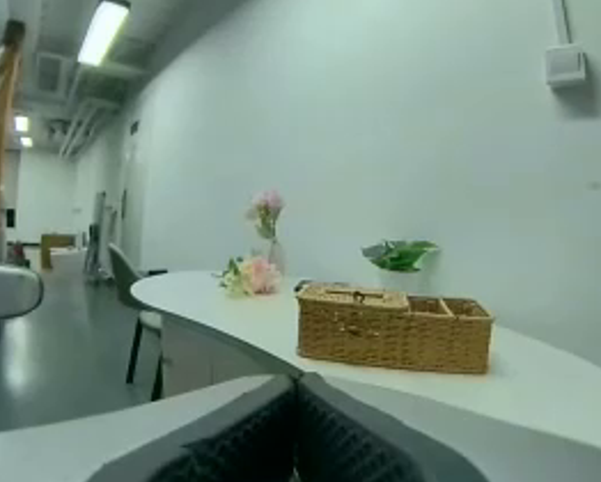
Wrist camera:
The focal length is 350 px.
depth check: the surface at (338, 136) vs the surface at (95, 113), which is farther the surface at (95, 113)
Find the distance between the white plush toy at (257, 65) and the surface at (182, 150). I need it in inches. no white plush toy visible
